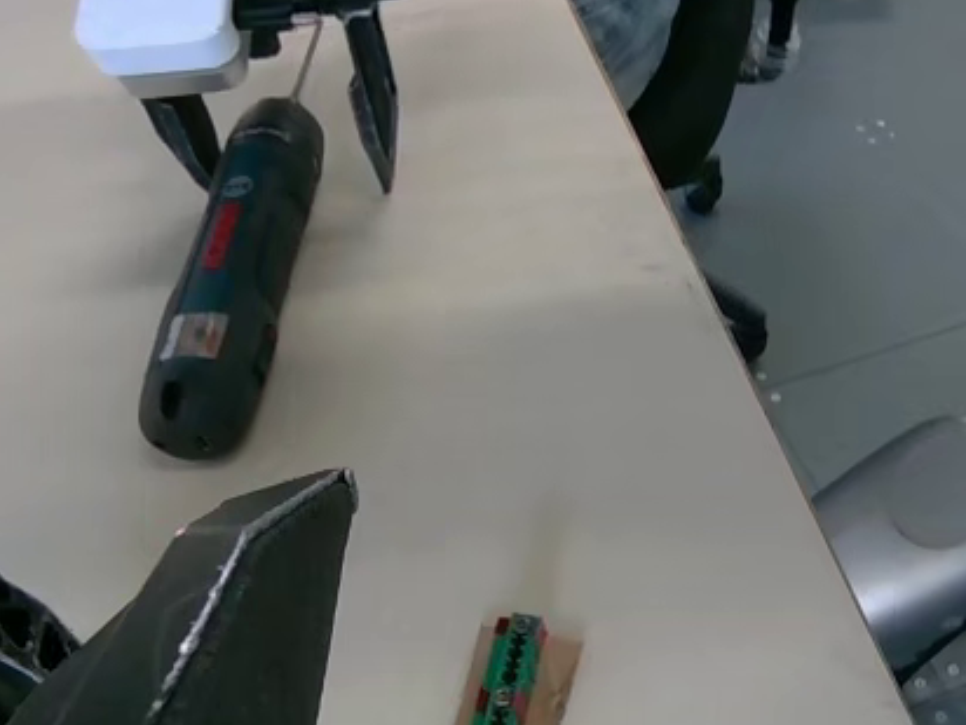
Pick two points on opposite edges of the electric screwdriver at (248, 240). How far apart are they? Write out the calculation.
True size ≈ 3.4 cm
Edges: (200, 226), (294, 255)
Apparent size = √((294 - 200)² + (255 - 226)²) = 98 px
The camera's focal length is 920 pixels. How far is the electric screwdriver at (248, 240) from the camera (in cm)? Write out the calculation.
Distance from the camera = focal length × true size / apparent size = 920 × 3.4 / 98 = 31.9 cm
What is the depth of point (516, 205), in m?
0.376
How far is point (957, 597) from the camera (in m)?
0.405
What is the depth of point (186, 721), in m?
0.063
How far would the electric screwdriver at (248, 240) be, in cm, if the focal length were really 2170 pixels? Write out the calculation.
Distance from the camera = focal length × true size / apparent size = 2170 × 3.4 / 98 = 75.3 cm
